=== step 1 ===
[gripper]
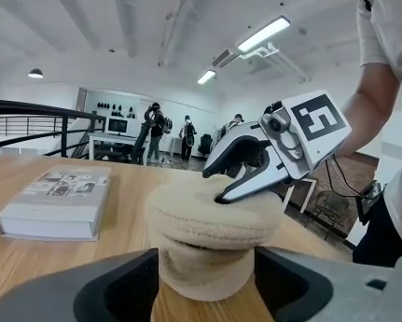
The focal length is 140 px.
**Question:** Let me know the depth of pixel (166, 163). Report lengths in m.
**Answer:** 4.07 meters

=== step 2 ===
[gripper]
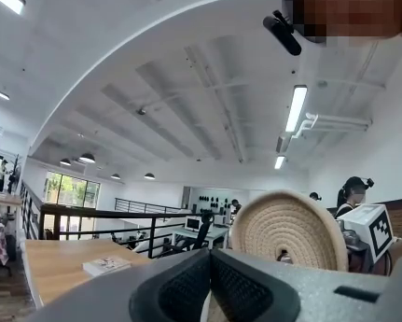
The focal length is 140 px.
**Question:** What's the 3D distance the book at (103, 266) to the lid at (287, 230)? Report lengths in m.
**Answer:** 0.95 meters

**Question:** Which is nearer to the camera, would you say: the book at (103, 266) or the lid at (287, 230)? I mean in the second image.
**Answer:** The lid

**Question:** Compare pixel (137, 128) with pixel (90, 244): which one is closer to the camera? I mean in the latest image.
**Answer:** Pixel (90, 244)

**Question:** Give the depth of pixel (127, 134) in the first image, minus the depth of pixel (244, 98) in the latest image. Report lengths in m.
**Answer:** -1.06 meters

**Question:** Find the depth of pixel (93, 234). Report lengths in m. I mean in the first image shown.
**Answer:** 0.17 meters

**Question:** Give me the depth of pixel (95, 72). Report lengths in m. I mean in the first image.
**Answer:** 4.25 meters

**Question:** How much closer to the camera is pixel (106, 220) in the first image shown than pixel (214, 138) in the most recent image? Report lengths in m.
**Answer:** 4.84 meters

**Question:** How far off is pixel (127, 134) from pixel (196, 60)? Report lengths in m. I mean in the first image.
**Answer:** 3.87 meters

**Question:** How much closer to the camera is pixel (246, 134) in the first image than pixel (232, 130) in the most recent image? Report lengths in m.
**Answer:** 3.68 meters

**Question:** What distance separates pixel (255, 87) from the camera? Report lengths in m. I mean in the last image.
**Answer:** 2.51 meters

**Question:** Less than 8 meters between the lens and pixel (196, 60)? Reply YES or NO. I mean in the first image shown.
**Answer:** YES

